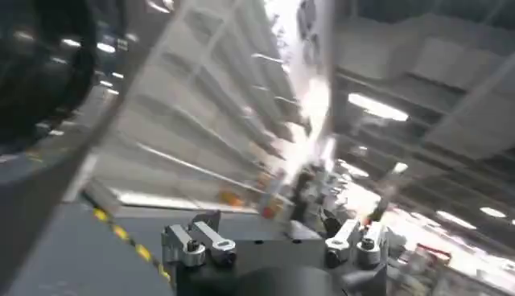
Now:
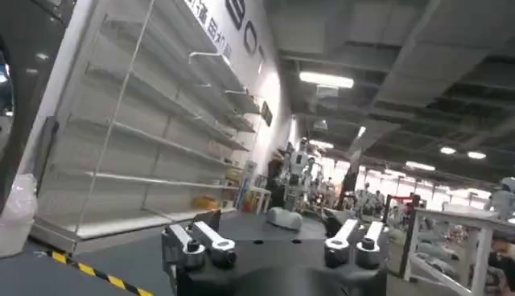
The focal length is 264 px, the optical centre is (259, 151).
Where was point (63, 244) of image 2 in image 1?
[107, 204]
